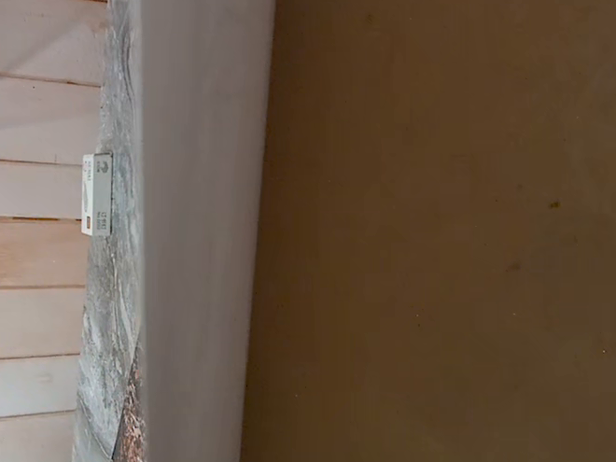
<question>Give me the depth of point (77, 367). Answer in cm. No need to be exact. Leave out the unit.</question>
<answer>61</answer>
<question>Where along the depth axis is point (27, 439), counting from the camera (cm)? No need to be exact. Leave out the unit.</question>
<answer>60</answer>
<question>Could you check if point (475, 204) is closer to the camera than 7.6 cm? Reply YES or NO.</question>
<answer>NO</answer>
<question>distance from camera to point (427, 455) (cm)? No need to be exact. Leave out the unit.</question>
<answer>19</answer>
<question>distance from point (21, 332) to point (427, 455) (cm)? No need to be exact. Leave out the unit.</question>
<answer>49</answer>
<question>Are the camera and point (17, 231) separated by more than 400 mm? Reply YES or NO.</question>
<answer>YES</answer>
